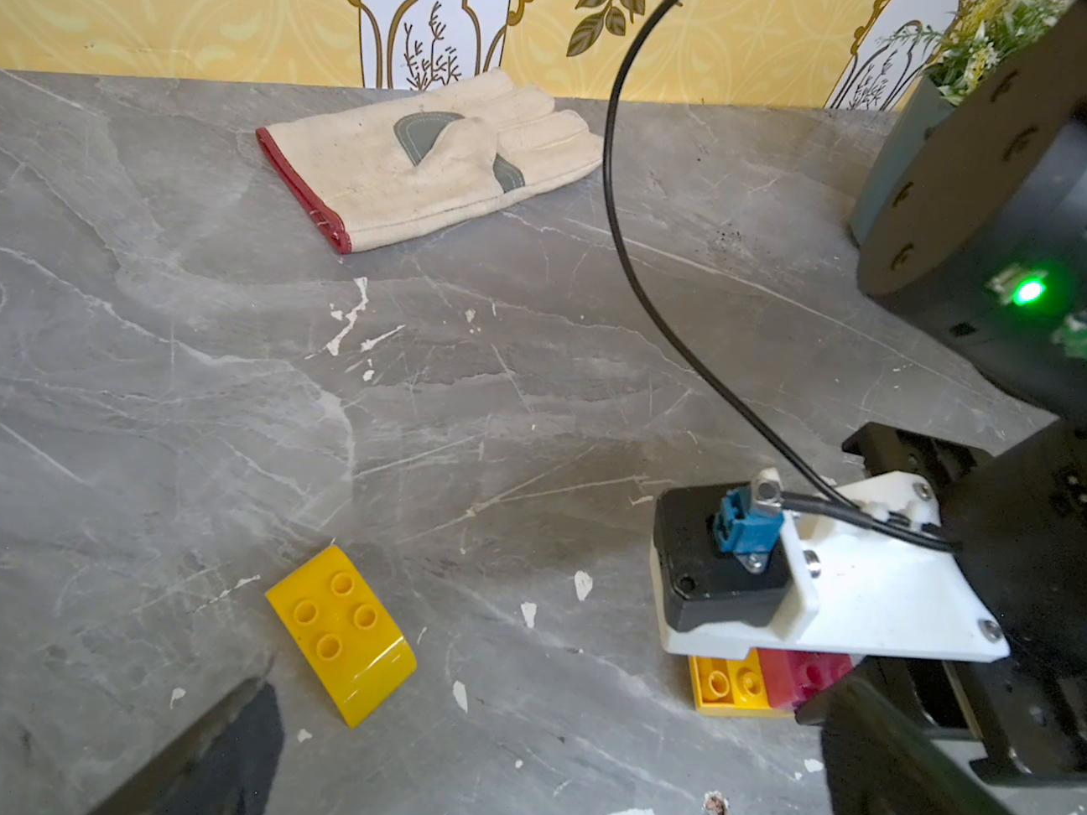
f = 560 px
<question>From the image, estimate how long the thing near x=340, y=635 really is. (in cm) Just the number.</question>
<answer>6.0</answer>
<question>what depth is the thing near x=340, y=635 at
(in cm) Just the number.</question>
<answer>21.9</answer>
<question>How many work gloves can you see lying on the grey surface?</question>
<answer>There is one work glove.</answer>
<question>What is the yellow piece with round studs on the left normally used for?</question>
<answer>Building toy structures</answer>
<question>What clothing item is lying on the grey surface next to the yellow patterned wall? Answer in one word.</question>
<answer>Glove</answer>
